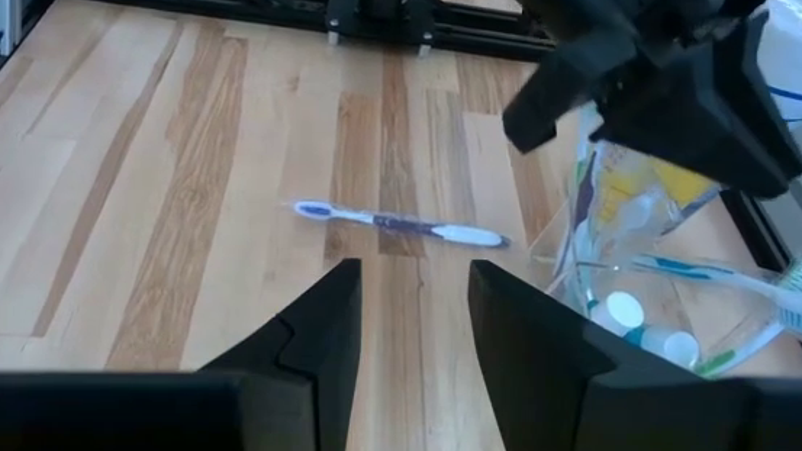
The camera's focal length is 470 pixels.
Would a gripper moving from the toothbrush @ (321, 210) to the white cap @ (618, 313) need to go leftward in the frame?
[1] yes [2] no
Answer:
[2] no
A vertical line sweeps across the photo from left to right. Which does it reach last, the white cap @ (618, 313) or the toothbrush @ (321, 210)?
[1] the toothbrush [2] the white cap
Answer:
[2] the white cap
